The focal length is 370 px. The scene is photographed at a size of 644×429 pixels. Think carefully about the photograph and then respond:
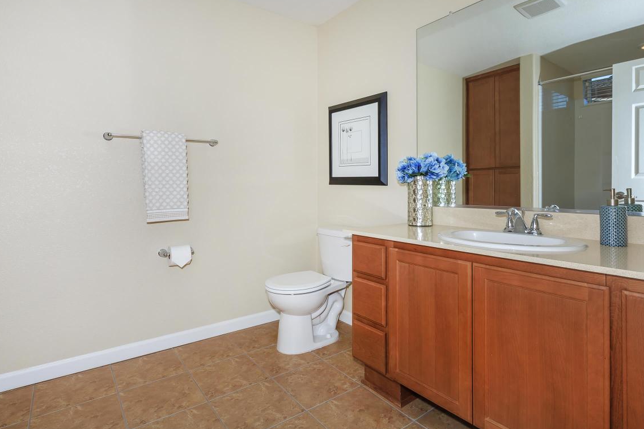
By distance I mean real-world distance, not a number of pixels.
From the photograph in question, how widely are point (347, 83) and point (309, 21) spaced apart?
662 millimetres

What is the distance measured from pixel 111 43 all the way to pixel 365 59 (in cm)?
160

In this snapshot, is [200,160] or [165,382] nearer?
[165,382]

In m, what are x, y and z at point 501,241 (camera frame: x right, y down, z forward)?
(0.82, 0.12, 1.70)

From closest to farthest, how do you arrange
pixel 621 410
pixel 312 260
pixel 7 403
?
pixel 621 410
pixel 7 403
pixel 312 260

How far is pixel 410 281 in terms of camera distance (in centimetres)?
163

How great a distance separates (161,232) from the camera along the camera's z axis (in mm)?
2417

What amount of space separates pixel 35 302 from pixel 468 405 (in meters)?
2.24

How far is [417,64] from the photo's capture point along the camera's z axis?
2.25 metres

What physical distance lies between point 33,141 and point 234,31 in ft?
4.77

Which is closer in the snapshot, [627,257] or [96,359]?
[627,257]

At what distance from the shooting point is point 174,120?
96.4 inches

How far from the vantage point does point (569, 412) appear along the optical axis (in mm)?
1132

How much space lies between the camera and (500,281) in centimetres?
130

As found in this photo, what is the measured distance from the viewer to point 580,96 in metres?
1.54

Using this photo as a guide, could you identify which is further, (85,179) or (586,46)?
(85,179)

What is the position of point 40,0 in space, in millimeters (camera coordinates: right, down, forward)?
(-1498, -1140, 2016)

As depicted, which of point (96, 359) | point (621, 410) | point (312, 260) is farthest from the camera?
point (312, 260)

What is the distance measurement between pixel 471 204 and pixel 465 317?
783 millimetres

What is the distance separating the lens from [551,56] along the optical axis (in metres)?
1.65

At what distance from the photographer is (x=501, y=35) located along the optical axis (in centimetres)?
184

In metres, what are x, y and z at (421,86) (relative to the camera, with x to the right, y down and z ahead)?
(0.59, -0.76, 2.23)

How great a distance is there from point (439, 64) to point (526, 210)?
0.97 m
